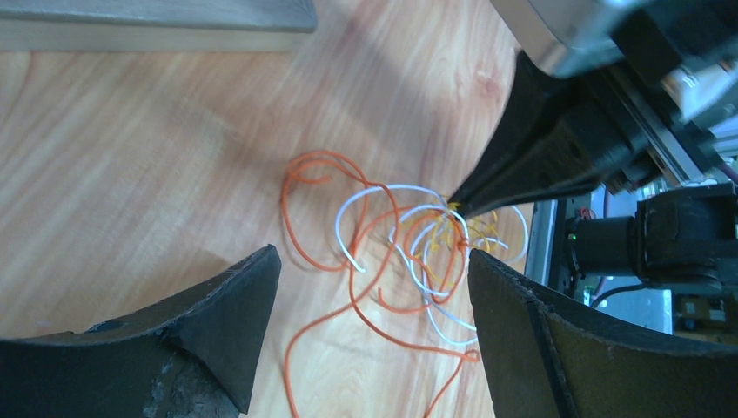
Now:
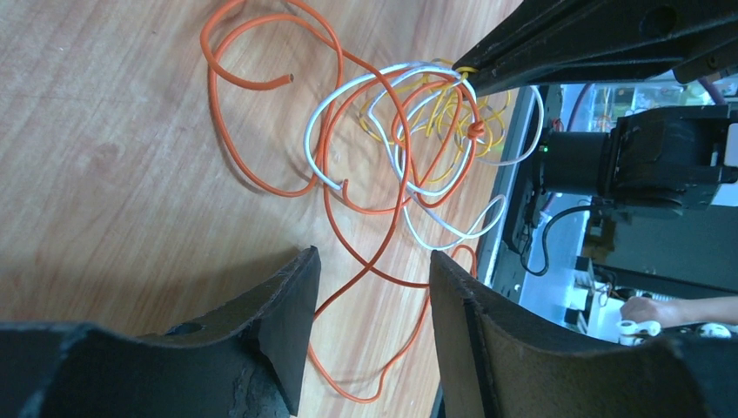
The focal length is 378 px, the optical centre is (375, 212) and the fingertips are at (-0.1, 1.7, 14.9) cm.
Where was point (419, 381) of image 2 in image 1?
out of view
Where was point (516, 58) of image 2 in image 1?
[480, 197]
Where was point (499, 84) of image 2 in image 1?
[475, 212]
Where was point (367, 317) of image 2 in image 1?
[404, 395]
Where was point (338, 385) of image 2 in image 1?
out of view
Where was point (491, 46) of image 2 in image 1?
[464, 190]
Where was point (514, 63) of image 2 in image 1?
[480, 199]
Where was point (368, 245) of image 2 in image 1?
[398, 335]
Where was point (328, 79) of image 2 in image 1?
[359, 200]
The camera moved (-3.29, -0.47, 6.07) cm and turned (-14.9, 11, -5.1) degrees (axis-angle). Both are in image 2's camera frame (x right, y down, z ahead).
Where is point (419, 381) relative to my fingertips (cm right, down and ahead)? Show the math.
Same point in image 1: out of view, so can't triangulate
Depth by eye: about 25.5 cm
Right of the camera = (x - centre x) * depth / focal length = (419 - 375) * 25.5 / 378 = 3.0 cm
Down from the camera = (y - centre y) * depth / focal length = (381 - 212) * 25.5 / 378 = 11.4 cm
From the fingertips = (right, down, depth) - fingertips = (3.0, 11.4, 25.5) - (-0.1, 1.7, 14.9) = (3.1, 9.7, 10.6) cm
If I closed now, would that point be between the fingertips? no
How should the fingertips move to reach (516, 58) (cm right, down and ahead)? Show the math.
Same point in image 1: (480, 197)
Lens distortion: small
Without the rotation = (480, 197) rotated by (14.9, -11, 5.1) degrees = (413, 104)
Parallax in x = 413 - 516 = -103 px
Pixels from centre = 413 - 375 = 38 px
Depth = (focal length * move right - pixels from centre * move ahead) / parallax = (378 * (-3.29) - 38 * 6.07) / (-103) = (-1243.62 - 230.66) / (-103) = -1474.28 / (-103) = 14.3 cm
Right of the camera = (x - centre x) * depth / focal length = (516 - 375) * 14.3 / 378 = 5.3 cm
Down from the camera = (y - centre y) * depth / focal length = (58 - 212) * 14.3 / 378 = -5.8 cm
From the fingertips = (right, down, depth) - fingertips = (5.3, -5.8, 14.3) - (-0.1, 1.7, 14.9) = (5.4, -7.5, -0.6) cm
If I closed now, would that point be between the fingertips? no
